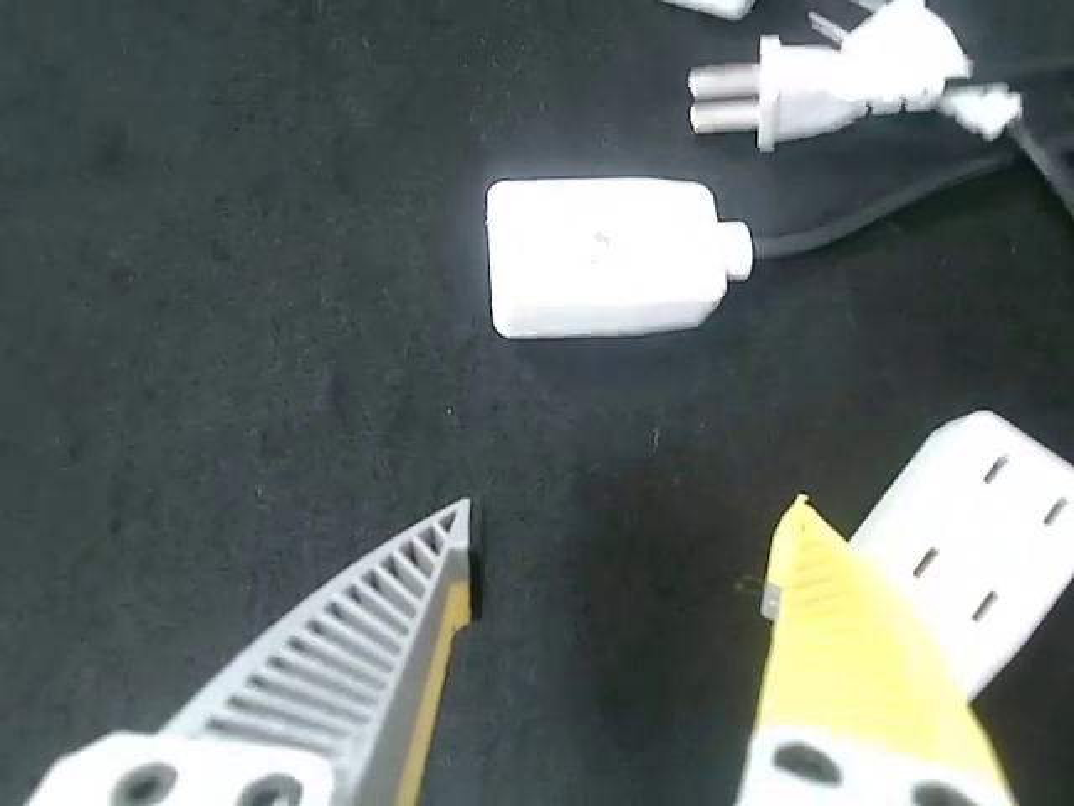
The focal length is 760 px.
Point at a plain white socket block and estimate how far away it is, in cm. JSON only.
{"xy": [603, 257], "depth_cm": 15.7}
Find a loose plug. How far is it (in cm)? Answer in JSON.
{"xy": [823, 86], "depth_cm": 17.0}
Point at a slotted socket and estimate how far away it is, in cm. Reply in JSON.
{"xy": [992, 519], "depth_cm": 13.7}
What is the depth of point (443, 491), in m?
0.17
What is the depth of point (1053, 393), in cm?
16.0
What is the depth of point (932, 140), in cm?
17.8
